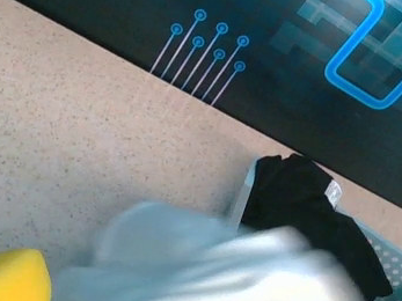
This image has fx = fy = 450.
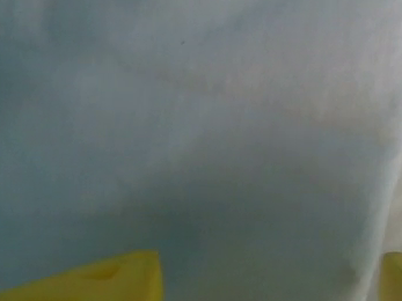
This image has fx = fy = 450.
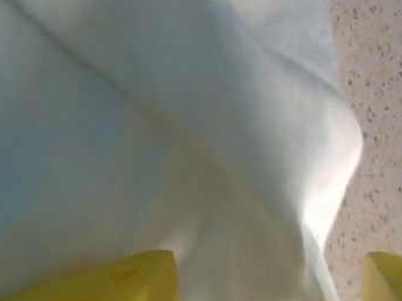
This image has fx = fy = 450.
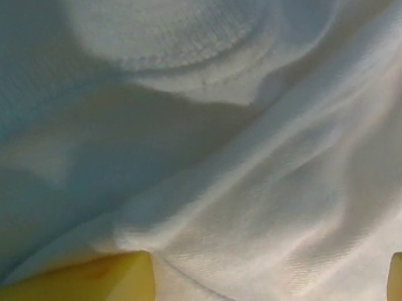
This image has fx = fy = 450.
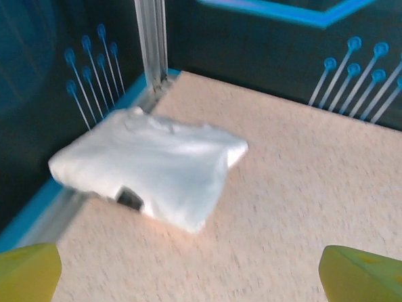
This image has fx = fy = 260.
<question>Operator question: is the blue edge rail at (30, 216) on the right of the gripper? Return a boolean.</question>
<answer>false</answer>
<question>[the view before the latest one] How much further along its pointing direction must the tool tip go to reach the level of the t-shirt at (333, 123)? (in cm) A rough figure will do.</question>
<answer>3</answer>
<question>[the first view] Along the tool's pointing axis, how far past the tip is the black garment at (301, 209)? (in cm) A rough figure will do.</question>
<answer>32</answer>
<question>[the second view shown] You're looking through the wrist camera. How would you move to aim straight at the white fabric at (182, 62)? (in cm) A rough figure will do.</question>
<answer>2 to the left, then 3 up</answer>
